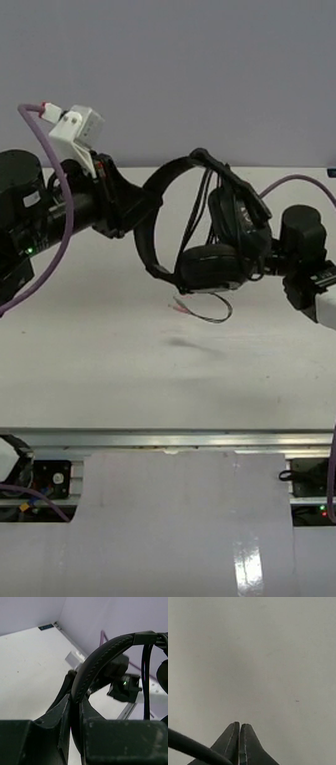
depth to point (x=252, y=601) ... 58.0 cm.
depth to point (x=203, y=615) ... 55.6 cm.
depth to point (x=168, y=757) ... 40.0 cm.
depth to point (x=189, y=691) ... 46.2 cm.
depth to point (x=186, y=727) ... 42.7 cm.
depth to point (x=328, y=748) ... 41.3 cm.
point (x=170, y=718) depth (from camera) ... 43.4 cm.
